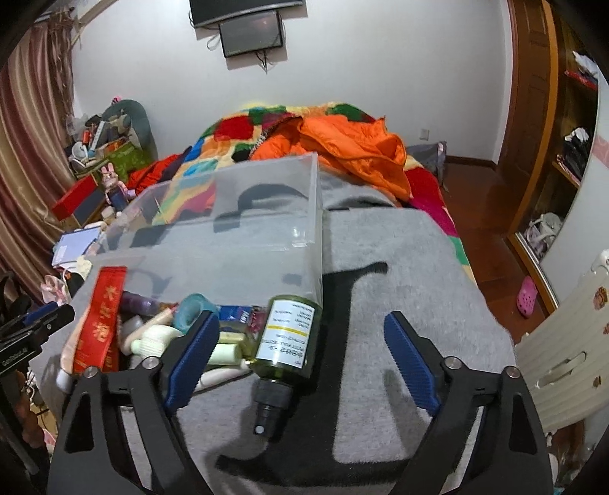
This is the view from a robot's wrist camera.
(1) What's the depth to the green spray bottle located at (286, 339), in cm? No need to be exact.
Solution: About 13 centimeters.
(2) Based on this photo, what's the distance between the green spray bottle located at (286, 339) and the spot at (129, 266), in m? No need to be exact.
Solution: Close to 0.16 meters.
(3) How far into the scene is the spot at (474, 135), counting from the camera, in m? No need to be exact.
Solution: The camera is 1.46 meters from the spot at (474, 135).
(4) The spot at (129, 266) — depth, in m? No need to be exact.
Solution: Maybe 0.18 meters.
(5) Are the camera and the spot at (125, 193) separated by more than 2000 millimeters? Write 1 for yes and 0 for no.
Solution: 0
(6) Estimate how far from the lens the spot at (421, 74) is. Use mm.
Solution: Its depth is about 1171 millimeters.
